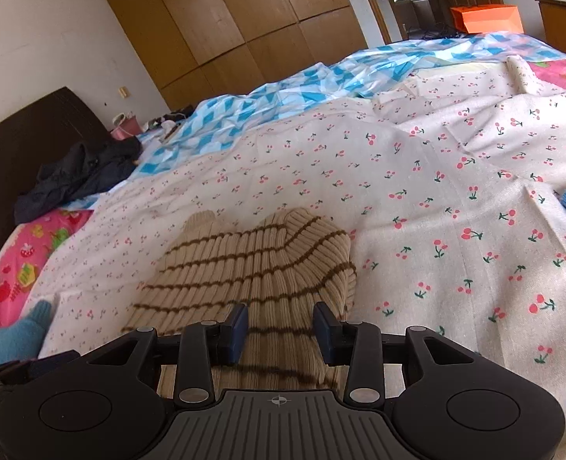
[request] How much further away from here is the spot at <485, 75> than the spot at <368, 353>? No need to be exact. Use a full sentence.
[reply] The front-to-back separation from the spot at <368, 353> back to the spot at <485, 75> is 0.32 metres.
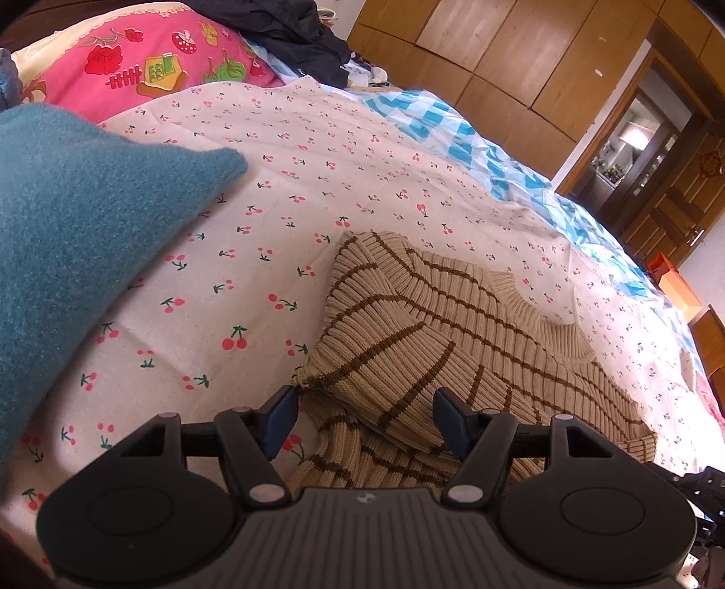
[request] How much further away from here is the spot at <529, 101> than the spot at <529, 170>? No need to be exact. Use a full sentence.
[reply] The front-to-back separation from the spot at <529, 170> back to the spot at <529, 101> is 0.66 metres.
